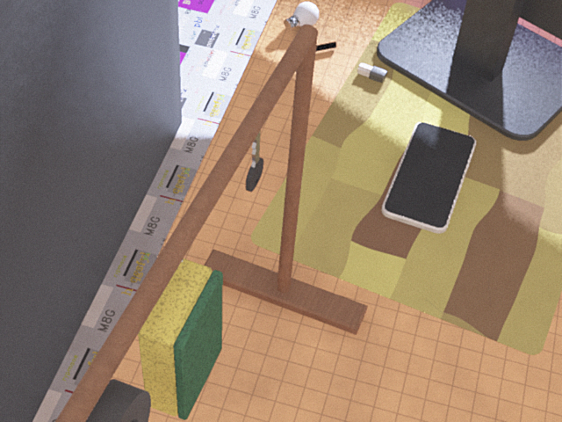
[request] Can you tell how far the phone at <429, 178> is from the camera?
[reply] about 101.4 centimeters
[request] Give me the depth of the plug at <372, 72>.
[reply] about 110.8 centimeters
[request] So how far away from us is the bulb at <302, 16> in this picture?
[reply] about 114.9 centimeters
